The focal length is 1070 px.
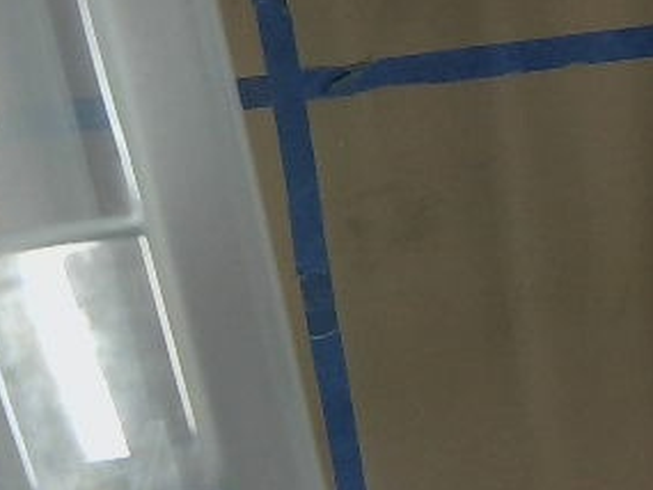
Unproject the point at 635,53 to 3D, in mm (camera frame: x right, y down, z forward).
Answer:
(93, -57, 309)

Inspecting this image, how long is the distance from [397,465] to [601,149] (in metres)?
0.13

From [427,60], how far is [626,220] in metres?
0.08

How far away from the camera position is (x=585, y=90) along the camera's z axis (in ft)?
1.03

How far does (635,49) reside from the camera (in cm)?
30.9

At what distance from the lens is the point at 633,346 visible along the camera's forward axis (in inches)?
13.85

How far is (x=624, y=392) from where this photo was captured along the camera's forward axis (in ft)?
1.18

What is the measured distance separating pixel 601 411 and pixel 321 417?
95mm

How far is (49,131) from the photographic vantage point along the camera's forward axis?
0.32m

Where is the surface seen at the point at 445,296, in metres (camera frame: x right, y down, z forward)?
(0.038, 0.017, 0.346)

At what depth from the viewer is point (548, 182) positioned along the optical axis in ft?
1.08

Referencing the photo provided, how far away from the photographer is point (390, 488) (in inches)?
14.90

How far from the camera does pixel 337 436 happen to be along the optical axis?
0.37 meters

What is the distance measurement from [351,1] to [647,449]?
18.7cm

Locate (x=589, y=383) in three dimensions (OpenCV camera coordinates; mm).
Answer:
(89, 47, 358)

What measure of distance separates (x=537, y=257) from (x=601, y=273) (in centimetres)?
2.2

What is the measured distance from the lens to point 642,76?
1.024 feet

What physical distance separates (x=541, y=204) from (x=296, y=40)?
92mm
